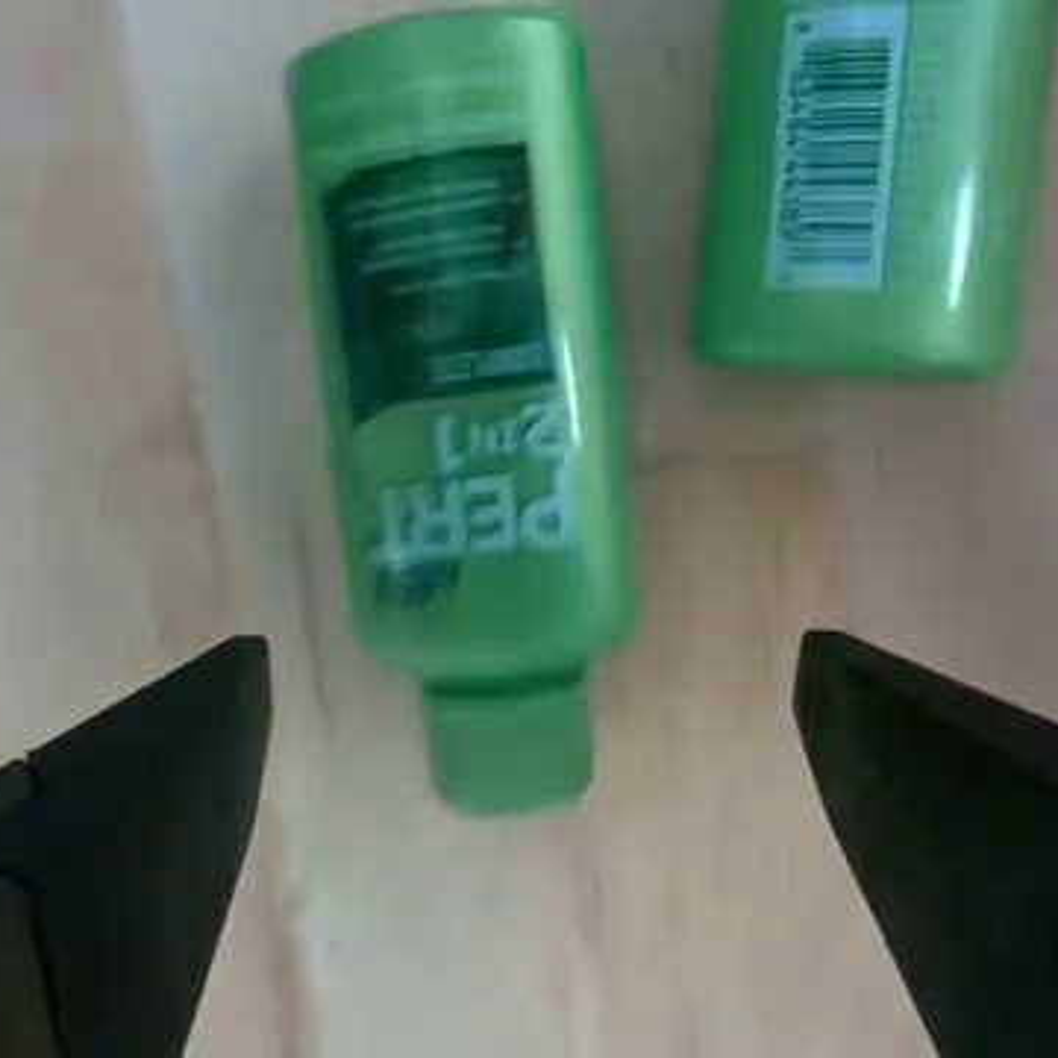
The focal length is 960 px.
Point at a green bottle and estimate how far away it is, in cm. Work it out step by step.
Location: (886, 92)
Edges: (714, 165), (1036, 196)
Apparent size = √((1036 − 714)² + (196 − 165)²) = 323 px
Actual size ≈ 3.7 cm
Distance = focal length × actual size / apparent size = 960 × 3.7 / 323 = 11.0 cm
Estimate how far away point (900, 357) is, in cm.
11.0
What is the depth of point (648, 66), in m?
0.131
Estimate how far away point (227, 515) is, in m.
0.144
